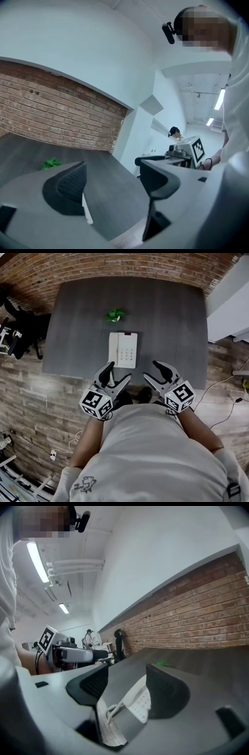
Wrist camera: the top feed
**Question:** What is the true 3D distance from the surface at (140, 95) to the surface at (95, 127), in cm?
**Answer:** I get 69.1 cm.

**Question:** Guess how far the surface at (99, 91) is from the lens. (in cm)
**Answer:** Looks like 66.6 cm.

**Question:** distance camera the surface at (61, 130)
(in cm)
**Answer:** It's roughly 56.4 cm from the lens.

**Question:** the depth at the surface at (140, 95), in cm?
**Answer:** I'd estimate 93.2 cm.

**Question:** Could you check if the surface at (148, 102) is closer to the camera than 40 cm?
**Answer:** No.

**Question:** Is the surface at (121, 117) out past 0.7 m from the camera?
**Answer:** Yes.

